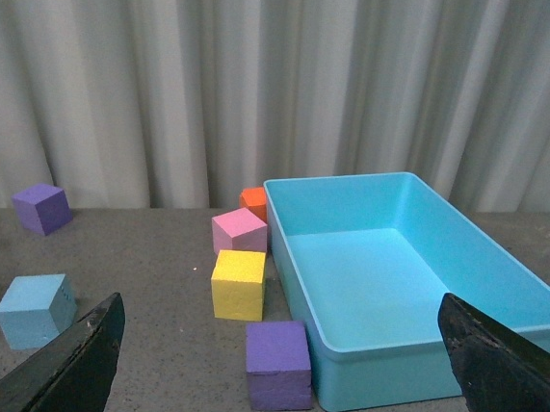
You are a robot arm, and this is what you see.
To grasp the block located at (276, 347), the gripper must open about 6 centimeters.
From one end to the other, the block located at (276, 347) is roughly 8 centimeters.
Out of the turquoise bin and the block located at (276, 347), closest to the camera is the block.
